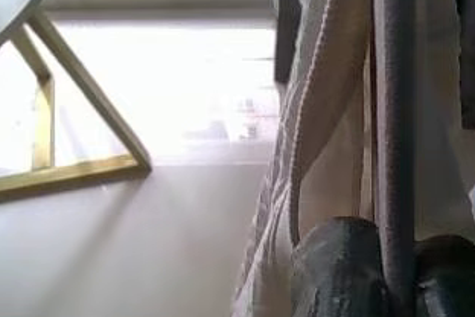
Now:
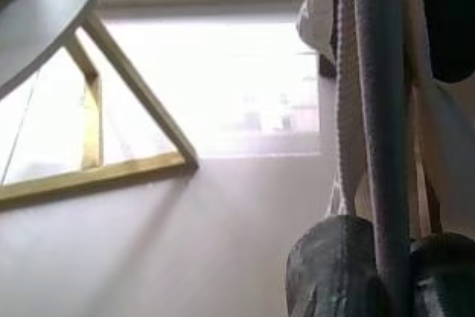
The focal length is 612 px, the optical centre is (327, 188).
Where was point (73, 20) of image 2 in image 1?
[16, 18]
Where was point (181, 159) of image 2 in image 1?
[134, 161]
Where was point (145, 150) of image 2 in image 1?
[98, 152]
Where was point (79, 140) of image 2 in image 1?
[30, 142]
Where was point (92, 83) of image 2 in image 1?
[44, 84]
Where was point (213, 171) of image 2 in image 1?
[167, 175]
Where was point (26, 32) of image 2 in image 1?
out of view
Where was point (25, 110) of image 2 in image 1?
out of view
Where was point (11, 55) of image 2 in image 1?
out of view
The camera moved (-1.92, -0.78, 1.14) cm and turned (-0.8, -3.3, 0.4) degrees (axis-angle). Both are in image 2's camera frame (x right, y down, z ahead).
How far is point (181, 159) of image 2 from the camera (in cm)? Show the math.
Same point in image 1: (134, 161)
Lens distortion: small
Without the rotation = (134, 161) rotated by (0.8, 3.3, -0.4) degrees = (172, 154)
Shift in x = 172 - 181 = -9 px, too small to triangulate
Estimated depth ≈ 100.0 cm
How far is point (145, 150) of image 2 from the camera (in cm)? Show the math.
Same point in image 1: (98, 152)
Lens distortion: small
Without the rotation = (98, 152) rotated by (0.8, 3.3, -0.4) degrees = (137, 146)
Shift in x = 137 - 145 = -8 px, too small to triangulate
Estimated depth ≈ 102.9 cm
